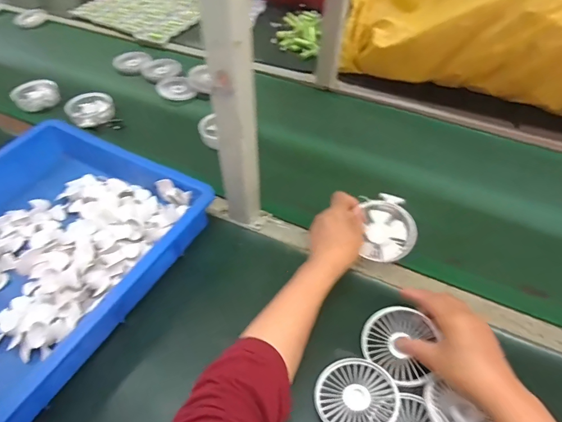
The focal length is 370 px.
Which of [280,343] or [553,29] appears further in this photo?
[553,29]

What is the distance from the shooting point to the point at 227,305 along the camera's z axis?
0.521 meters

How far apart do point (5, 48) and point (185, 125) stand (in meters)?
0.678

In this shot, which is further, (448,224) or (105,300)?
(448,224)

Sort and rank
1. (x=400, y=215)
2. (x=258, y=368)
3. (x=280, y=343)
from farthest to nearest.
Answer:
(x=400, y=215) > (x=280, y=343) > (x=258, y=368)

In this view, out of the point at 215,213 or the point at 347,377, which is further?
the point at 215,213

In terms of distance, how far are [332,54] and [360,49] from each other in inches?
2.36

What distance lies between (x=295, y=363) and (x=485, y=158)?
529 mm

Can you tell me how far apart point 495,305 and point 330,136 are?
41.1cm

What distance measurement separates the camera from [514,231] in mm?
613

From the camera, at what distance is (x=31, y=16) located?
1.080 meters

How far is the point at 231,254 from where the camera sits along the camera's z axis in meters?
0.554

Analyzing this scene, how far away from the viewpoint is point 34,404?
1.197ft

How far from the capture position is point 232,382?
12.51 inches

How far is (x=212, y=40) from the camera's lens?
40.1cm

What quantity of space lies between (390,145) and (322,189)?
0.578 ft

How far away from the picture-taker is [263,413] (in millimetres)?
316

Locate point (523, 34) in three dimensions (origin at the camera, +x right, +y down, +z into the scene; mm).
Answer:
(405, -294, 694)

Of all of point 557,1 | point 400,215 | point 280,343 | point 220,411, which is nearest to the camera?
point 220,411

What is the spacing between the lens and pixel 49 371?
0.375 metres

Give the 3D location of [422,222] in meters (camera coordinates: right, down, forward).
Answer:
(0.226, 0.021, 0.625)

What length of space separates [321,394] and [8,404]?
34.3 cm

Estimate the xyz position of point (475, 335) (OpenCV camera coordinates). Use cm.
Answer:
(19.6, 12.7, 38.6)
